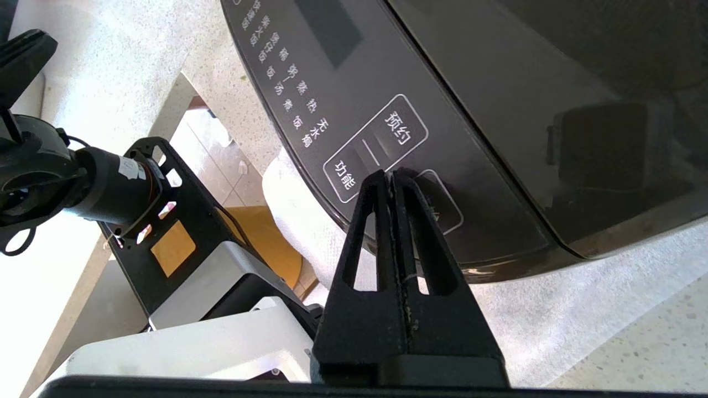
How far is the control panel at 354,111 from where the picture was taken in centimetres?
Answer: In this image, the depth of the control panel at 354,111 is roughly 13.6 cm.
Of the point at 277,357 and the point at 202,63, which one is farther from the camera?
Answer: Of the pair the point at 202,63 and the point at 277,357, the one farther out is the point at 202,63.
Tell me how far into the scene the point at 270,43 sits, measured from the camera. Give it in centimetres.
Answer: Seen from the camera, the point at 270,43 lies at a depth of 16.5 cm.
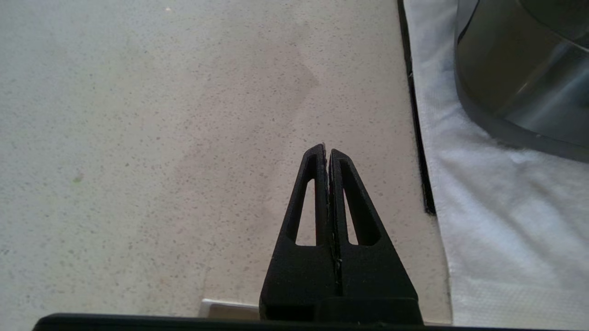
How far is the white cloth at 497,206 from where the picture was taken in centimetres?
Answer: In this image, the depth of the white cloth at 497,206 is roughly 30.9 cm.
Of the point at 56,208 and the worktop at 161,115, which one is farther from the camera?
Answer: Of the pair the worktop at 161,115 and the point at 56,208, the one farther out is the worktop at 161,115.
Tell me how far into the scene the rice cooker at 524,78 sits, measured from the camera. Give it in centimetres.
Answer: Seen from the camera, the rice cooker at 524,78 lies at a depth of 25.5 cm.
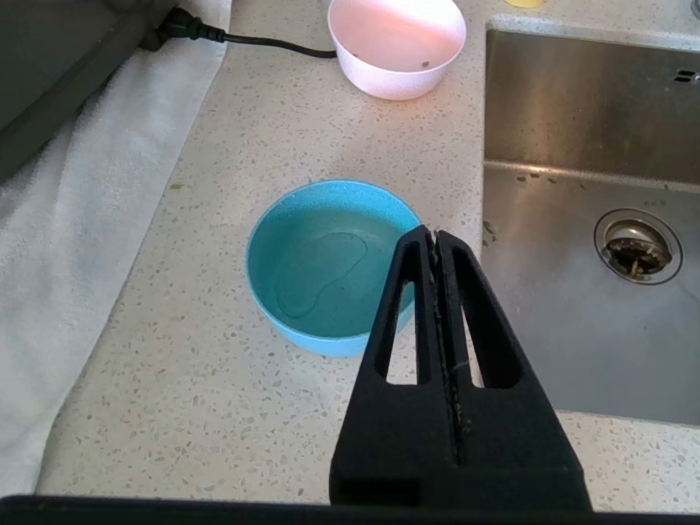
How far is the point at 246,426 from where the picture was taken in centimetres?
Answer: In this image, the depth of the point at 246,426 is roughly 28.9 cm.
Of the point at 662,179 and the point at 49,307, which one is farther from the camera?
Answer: Of the pair the point at 49,307 and the point at 662,179, the one farther out is the point at 662,179.
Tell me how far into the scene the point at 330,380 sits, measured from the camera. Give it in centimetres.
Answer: Seen from the camera, the point at 330,380 lies at a depth of 30.1 cm.
